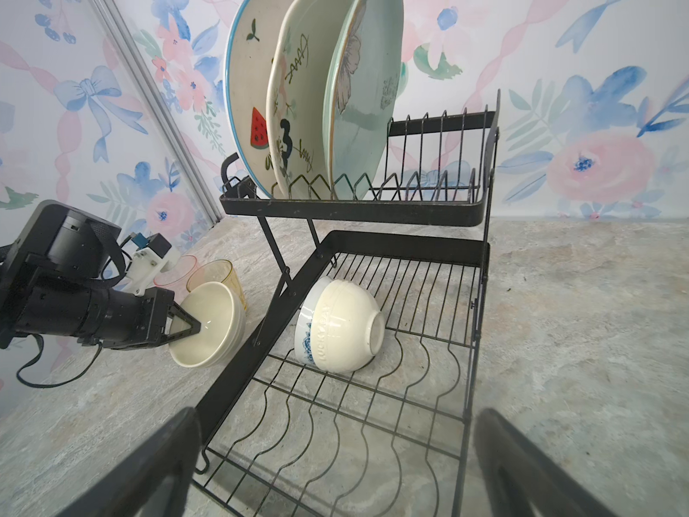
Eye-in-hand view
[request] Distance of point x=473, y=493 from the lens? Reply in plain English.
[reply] Point x=473, y=493 has a depth from the camera of 28.2 centimetres.
